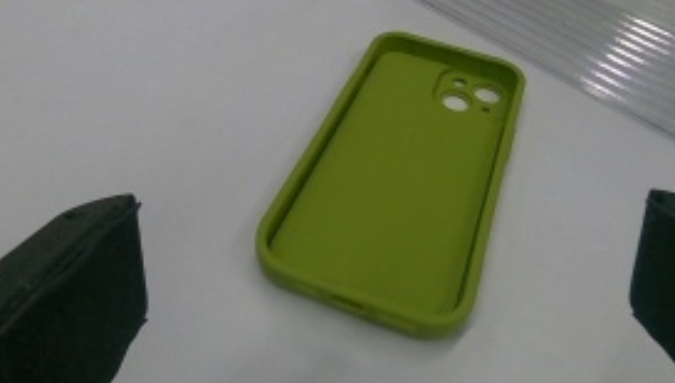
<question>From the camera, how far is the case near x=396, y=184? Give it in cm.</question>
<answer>The case near x=396, y=184 is at a depth of 21.8 centimetres.</answer>
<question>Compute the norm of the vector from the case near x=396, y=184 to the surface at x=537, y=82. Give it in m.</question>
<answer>The case near x=396, y=184 and the surface at x=537, y=82 are 0.107 metres apart.</answer>
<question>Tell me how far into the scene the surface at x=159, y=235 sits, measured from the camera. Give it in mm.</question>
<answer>The distance between the lens and the surface at x=159, y=235 is 194 millimetres.</answer>
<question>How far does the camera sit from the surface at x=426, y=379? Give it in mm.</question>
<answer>Looking through the camera, the surface at x=426, y=379 is about 166 millimetres away.</answer>
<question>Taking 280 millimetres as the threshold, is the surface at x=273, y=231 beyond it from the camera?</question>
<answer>no</answer>
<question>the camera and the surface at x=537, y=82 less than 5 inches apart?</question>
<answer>no</answer>
